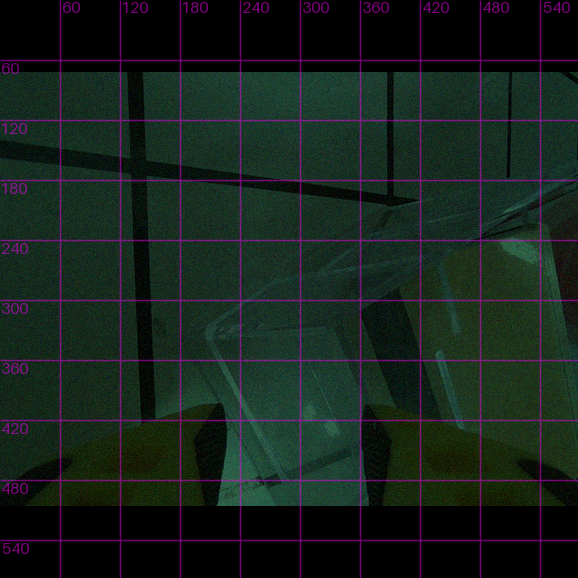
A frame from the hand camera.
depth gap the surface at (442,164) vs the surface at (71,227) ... 8 centimetres
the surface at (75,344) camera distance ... 9 centimetres
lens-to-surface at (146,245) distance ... 10 centimetres
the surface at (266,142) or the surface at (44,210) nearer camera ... The surface at (44,210)
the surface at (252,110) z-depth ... 11 centimetres
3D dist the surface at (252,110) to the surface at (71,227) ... 6 centimetres
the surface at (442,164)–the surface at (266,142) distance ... 10 centimetres
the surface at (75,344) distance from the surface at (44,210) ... 3 centimetres
